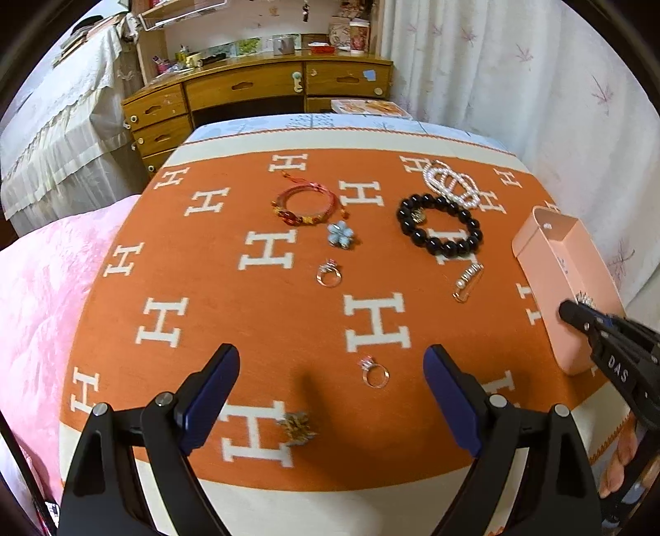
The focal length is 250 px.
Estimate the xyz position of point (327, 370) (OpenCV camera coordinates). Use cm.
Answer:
(-0.1, 6.0, 16.1)

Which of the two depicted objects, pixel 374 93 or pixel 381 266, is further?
pixel 374 93

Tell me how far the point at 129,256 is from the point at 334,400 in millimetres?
251

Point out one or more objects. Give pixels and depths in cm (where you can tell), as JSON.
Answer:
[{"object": "pearl bracelet", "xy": [452, 186]}, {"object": "blue flower", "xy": [340, 235], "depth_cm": 21.2}, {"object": "black bead bracelet", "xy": [439, 227]}, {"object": "ring", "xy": [375, 373]}, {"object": "pink blanket", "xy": [37, 297]}, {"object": "pearl pin", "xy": [468, 283], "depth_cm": 20.1}]

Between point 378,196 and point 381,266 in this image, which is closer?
point 381,266

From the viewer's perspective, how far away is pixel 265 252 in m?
0.21

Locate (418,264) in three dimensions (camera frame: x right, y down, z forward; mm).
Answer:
(78, -14, 211)

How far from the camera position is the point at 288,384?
15.5cm

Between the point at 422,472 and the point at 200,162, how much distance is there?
0.43 metres

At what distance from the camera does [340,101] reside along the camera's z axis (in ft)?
2.40

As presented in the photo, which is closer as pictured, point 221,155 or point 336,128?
point 221,155

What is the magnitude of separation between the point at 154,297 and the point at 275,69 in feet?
3.18

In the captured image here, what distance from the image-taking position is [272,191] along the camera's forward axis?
26.4 cm

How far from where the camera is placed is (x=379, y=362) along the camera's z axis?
0.16m

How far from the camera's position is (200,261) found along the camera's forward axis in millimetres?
209

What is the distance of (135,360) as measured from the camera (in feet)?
0.51

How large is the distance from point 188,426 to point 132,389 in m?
0.14

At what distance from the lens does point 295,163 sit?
29.6 centimetres
